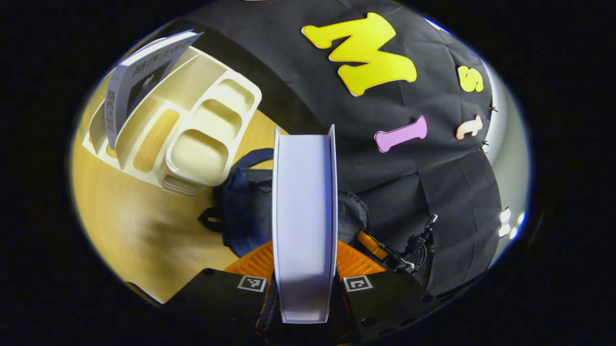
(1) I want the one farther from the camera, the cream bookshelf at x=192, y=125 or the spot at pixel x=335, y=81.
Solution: It's the spot at pixel x=335, y=81.
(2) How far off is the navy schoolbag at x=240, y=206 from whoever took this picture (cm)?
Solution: Maybe 34.2 cm.
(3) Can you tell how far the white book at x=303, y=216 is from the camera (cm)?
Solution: I'd say 9.3 cm.
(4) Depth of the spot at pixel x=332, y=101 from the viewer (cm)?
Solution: Estimated at 49.1 cm.
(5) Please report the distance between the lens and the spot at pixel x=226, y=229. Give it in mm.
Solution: The spot at pixel x=226, y=229 sits about 295 mm away.
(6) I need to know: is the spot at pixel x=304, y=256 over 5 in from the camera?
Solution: No
